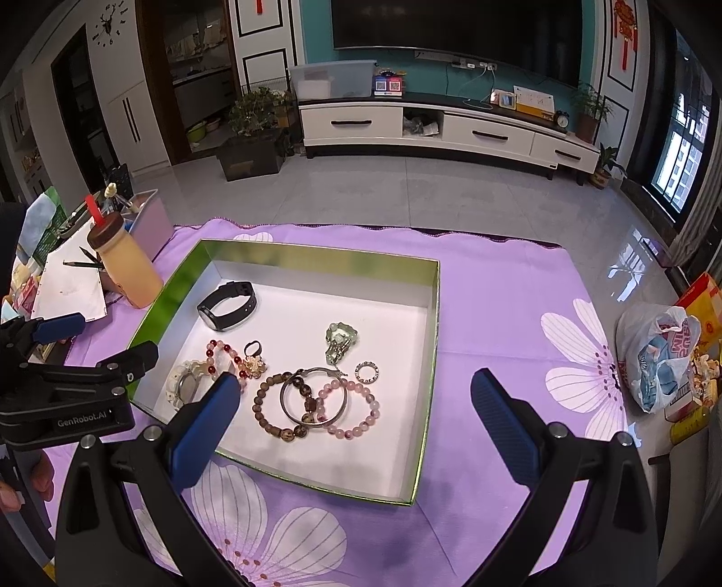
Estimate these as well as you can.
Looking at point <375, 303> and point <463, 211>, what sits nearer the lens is point <375, 303>.
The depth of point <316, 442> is 21.8 cm.
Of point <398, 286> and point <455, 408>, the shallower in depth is point <455, 408>.
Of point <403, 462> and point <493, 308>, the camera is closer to point <403, 462>.
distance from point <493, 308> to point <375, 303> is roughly 14.4 cm
